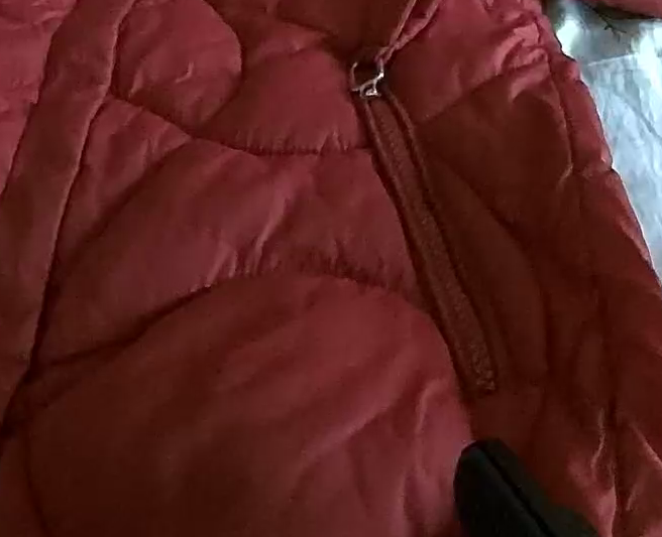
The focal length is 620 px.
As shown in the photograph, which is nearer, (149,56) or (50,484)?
(50,484)

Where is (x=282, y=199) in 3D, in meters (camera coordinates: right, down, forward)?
(-0.017, -0.024, 0.220)

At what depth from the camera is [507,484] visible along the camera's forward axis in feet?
0.32

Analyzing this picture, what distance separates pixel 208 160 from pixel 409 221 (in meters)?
0.08

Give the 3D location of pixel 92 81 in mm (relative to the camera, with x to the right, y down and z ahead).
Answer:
(-110, -90, 269)

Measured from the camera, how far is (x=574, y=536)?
0.08 meters

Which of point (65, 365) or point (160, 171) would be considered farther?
point (160, 171)

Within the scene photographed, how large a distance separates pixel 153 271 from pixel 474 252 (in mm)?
109

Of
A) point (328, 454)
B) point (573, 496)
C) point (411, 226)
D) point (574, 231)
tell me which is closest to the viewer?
point (573, 496)

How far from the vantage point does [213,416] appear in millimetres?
167

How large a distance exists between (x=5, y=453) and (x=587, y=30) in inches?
13.47

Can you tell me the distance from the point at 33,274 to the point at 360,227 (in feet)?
0.41

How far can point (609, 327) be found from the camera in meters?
0.16

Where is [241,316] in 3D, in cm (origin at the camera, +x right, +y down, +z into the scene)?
(-2.7, 1.5, 19.1)

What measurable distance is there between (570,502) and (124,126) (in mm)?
221

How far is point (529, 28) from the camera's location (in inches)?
10.36

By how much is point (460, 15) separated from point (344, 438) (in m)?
0.20

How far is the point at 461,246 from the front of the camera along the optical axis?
8.12 inches

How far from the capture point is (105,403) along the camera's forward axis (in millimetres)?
178

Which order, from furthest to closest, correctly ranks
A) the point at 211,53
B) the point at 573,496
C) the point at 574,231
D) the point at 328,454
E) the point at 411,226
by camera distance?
the point at 211,53
the point at 411,226
the point at 574,231
the point at 328,454
the point at 573,496

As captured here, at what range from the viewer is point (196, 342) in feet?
0.61

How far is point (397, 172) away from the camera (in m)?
0.23
